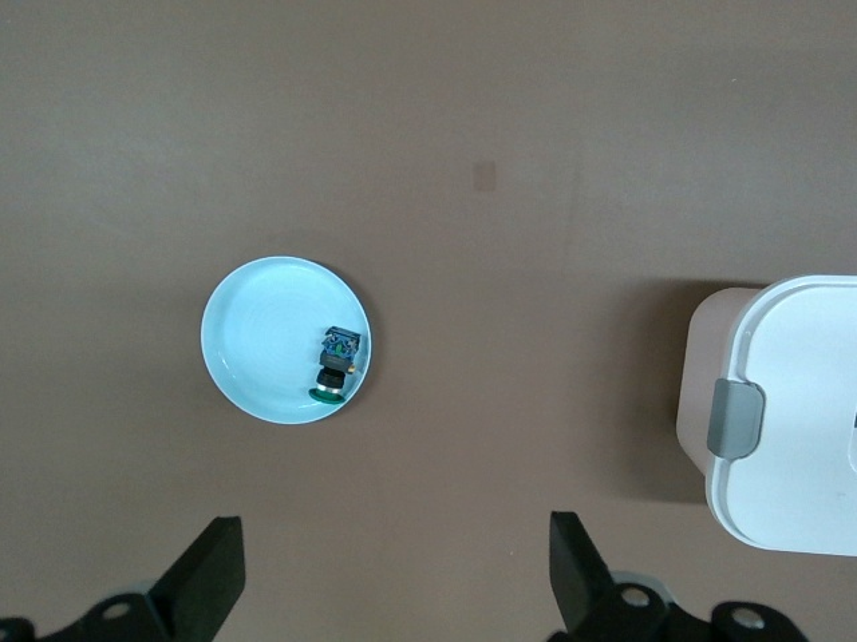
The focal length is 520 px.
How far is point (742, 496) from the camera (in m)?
0.423
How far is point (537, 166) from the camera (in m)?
0.533
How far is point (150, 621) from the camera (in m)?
0.099
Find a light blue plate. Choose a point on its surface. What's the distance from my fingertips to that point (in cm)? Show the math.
Where the fingertips would meet: at (400, 522), depth: about 16.4 cm
Light blue plate: at (269, 314), depth: about 56.8 cm
Forward = object depth - fingertip depth = 56.8 - 16.4 = 40.4 cm
Right of the fingertips: about -16.8 cm
Down from the fingertips: about -7.5 cm
Straight-line distance = sqrt(forward^2 + right^2 + down^2) = sqrt(40.4^2 + (-16.8)^2 + (-7.5)^2) = 44.4 cm
